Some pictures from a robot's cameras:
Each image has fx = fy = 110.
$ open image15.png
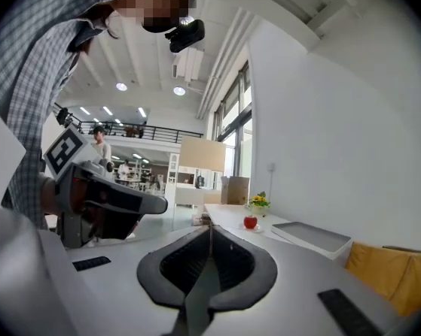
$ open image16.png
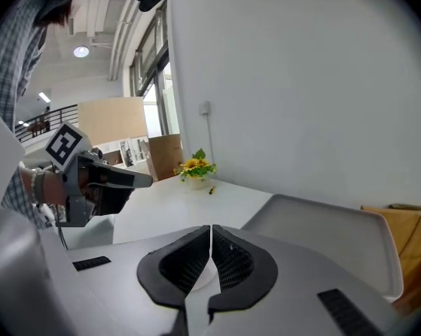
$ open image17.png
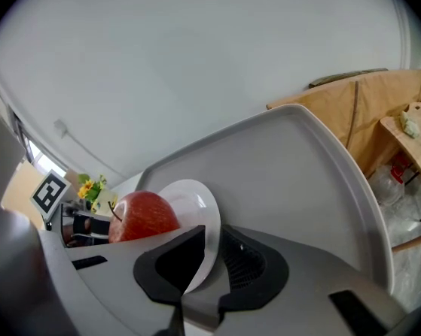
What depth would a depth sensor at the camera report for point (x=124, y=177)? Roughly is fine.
2 ft
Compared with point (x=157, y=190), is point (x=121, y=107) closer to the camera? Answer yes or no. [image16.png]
No
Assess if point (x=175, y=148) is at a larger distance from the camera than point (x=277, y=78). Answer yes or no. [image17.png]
Yes
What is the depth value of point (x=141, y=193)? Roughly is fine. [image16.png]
2 ft
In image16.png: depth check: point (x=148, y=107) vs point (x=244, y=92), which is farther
Point (x=148, y=107)
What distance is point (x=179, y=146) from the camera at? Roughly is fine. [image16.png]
4 ft
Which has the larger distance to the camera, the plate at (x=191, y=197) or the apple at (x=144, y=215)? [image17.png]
The plate
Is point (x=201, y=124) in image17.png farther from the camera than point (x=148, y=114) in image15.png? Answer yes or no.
No
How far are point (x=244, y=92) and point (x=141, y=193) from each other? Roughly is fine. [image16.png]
3 ft
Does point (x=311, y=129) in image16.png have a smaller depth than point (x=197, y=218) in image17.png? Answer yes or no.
No
